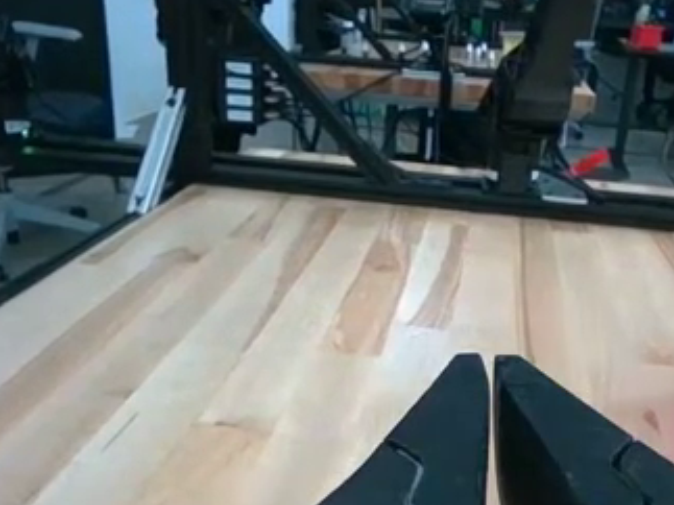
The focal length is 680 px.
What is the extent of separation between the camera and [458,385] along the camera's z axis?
91 millimetres

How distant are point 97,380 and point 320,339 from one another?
14.0 cm

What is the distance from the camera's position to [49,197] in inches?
111.61

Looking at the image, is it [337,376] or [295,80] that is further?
[295,80]

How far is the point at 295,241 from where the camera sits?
0.650 meters

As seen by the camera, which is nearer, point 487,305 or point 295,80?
point 487,305

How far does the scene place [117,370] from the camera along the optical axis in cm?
43.5

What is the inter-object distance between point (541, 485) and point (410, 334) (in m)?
0.408

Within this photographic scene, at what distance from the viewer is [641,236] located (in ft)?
2.223

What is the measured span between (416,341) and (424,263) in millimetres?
142

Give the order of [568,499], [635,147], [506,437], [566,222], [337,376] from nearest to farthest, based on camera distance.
[568,499]
[506,437]
[337,376]
[566,222]
[635,147]

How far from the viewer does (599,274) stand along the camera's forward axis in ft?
1.922

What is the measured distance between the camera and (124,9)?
9.866 ft

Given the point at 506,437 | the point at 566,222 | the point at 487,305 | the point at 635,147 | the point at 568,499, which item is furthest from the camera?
the point at 635,147

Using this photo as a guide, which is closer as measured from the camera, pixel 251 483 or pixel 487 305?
pixel 251 483

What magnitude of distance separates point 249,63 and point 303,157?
4.92 inches

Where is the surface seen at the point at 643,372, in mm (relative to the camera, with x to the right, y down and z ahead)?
(206, 81, 430)

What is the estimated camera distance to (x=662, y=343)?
1.531 feet

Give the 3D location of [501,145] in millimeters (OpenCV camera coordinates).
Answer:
(180, -116, 724)

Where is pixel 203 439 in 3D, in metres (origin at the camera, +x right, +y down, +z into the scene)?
(-0.069, 0.099, 0.370)

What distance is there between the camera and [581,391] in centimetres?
41.2

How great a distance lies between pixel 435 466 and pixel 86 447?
338 mm

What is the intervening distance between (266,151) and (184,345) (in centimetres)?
46.3
